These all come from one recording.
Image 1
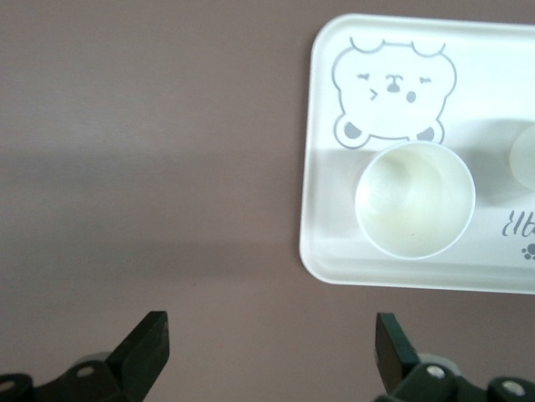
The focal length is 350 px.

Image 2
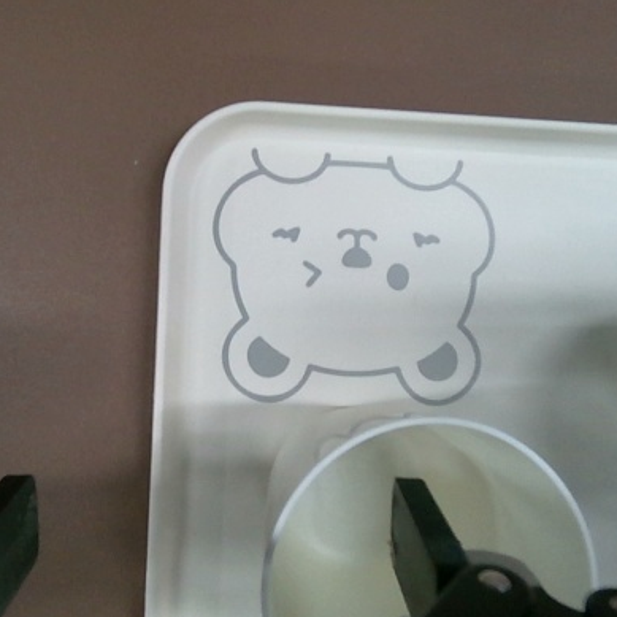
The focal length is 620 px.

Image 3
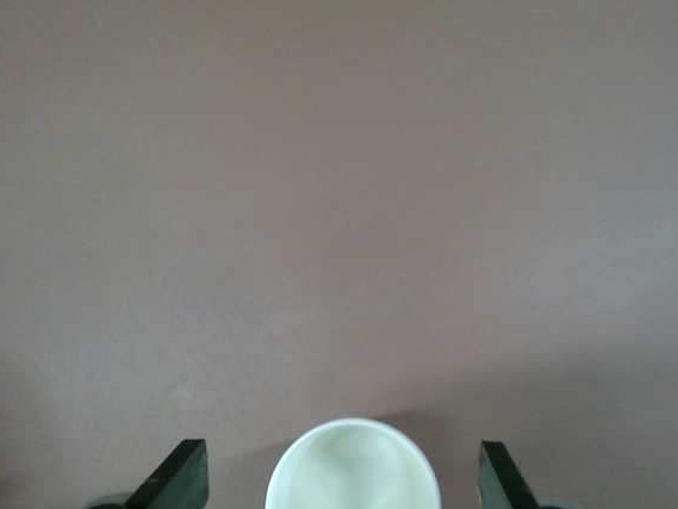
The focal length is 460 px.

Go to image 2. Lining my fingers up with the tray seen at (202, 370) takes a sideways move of 0.7 cm left.
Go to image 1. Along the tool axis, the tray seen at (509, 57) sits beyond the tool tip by 13.9 cm.
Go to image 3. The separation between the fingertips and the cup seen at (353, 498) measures 13.1 cm.
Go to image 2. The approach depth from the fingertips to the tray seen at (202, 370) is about 5.5 cm.
